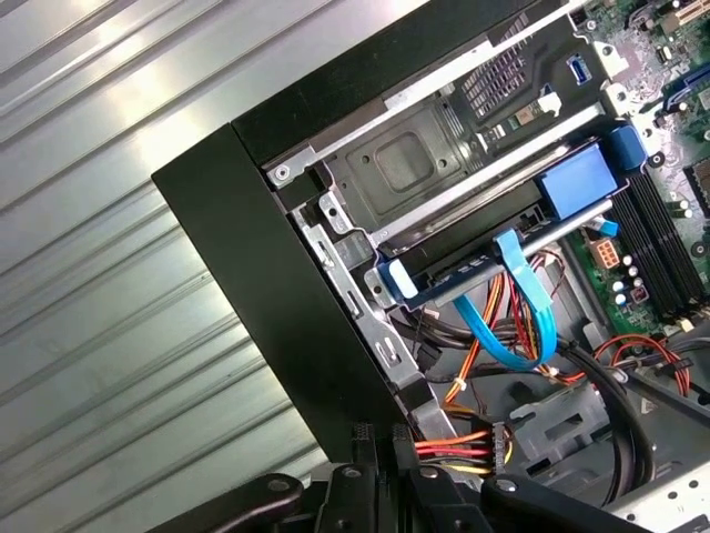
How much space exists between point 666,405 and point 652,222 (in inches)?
5.11

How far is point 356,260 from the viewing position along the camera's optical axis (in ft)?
0.617

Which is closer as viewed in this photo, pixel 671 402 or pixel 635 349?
pixel 671 402

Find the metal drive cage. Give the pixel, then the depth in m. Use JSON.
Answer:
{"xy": [411, 167], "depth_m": 0.333}

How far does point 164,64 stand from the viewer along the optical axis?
0.328 m

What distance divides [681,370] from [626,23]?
244 millimetres

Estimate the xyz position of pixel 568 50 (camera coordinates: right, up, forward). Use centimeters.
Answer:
(9.1, 9.4, 18.4)

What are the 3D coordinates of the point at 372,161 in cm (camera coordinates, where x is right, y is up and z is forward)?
(1.3, 8.4, 33.1)

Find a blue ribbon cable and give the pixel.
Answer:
[485, 338]

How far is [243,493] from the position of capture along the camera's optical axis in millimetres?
98

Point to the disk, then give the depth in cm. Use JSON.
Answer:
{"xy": [571, 179], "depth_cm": 17.9}

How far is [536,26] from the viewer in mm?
163

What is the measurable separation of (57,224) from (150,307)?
0.317 ft

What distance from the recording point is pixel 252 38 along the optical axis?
0.326 meters

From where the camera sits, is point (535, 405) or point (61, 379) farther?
point (61, 379)

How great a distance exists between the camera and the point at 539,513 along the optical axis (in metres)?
0.096

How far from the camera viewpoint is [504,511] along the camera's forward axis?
101 millimetres

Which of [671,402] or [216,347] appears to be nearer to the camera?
[671,402]

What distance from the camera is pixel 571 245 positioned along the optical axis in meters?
0.334

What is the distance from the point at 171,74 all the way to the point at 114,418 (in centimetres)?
27.6
